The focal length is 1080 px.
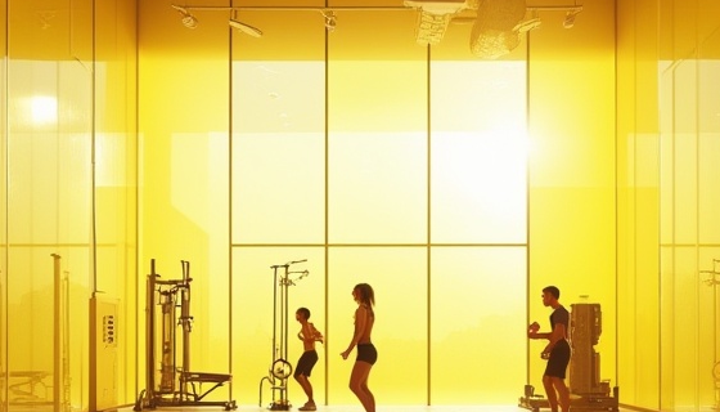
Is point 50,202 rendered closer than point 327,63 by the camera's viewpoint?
Yes

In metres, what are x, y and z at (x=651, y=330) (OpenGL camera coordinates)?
(3.62, -1.55, -13.33)

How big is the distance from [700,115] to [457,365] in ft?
16.7

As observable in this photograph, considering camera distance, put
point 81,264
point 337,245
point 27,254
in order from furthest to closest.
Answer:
point 337,245 > point 81,264 > point 27,254

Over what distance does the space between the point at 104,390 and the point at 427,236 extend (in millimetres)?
4849

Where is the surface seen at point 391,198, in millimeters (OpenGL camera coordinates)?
(437, 91, -14992)

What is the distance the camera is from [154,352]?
1392 cm

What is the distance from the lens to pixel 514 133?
1521cm

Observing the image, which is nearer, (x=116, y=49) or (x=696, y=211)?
(x=696, y=211)

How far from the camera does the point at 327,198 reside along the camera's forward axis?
15.0 metres

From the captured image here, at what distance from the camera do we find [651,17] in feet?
44.5

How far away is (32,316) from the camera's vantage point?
34.5 ft

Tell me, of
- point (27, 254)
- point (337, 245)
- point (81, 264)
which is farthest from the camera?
point (337, 245)

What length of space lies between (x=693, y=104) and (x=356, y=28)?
535cm

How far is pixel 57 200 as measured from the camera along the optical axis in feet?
37.8

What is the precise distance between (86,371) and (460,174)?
5769mm

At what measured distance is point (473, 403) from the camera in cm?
1465

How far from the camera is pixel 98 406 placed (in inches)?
497

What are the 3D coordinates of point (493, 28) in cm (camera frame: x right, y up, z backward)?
(167, 221, -1365)

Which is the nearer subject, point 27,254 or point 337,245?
point 27,254

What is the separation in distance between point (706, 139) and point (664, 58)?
6.44 ft

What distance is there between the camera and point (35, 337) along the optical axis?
34.8ft

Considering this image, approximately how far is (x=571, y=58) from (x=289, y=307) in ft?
17.4
